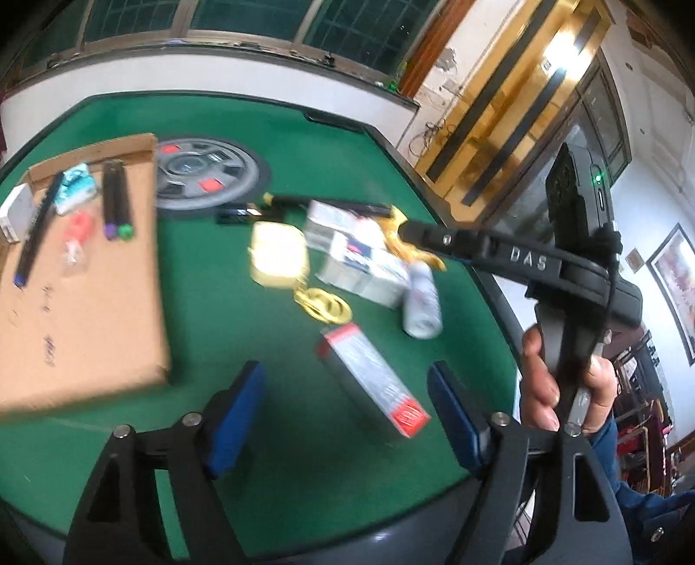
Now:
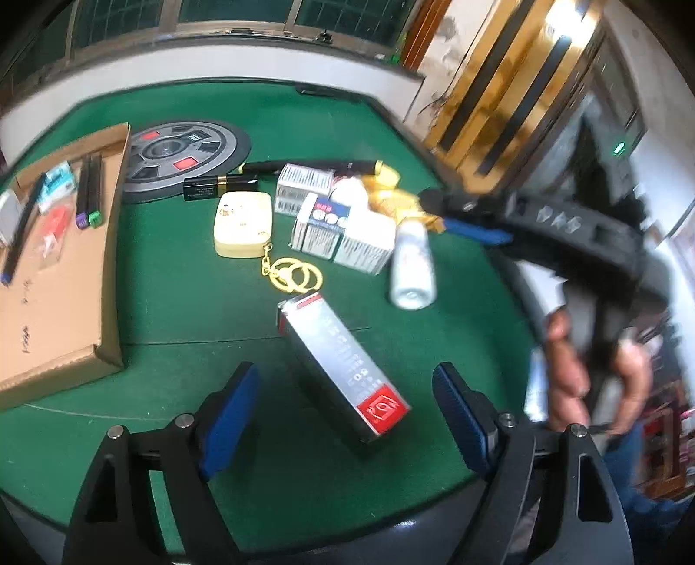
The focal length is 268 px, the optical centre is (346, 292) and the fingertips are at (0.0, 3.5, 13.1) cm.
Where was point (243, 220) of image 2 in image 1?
[280, 253]
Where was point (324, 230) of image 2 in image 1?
[348, 267]
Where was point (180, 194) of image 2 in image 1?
[210, 217]
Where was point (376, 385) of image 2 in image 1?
[402, 398]
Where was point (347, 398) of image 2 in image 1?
[380, 408]
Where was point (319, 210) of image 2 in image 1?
[346, 249]
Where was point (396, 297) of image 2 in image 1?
[409, 327]
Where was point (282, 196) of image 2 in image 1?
[311, 232]
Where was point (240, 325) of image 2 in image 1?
[281, 350]
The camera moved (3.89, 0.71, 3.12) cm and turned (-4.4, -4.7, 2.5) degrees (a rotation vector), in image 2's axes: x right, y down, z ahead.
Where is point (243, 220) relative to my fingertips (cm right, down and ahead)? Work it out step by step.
In image 1: (280, 253)
Lens distortion: too large to triangulate
Depth ≈ 18.7 cm
Right of the camera ≈ -7.9 cm
Down from the camera ≈ -5.5 cm
Offset = (right, down, depth) - fingertips = (-7.9, -5.5, 18.7) - (0.0, 3.5, 13.1) = (-7.9, -9.0, 5.6) cm
Is that point where the fingertips would close? no
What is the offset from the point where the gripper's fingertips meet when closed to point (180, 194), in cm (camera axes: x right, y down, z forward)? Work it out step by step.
In image 1: (210, 217)
Lens distortion: too large to triangulate
Depth ≈ 20.7 cm
Right of the camera ≈ -15.9 cm
Down from the camera ≈ -9.4 cm
Offset = (right, down, depth) - fingertips = (-15.9, -9.4, 20.7) - (0.0, 3.5, 13.1) = (-15.9, -12.9, 7.6) cm
Is that point where the fingertips would close? no
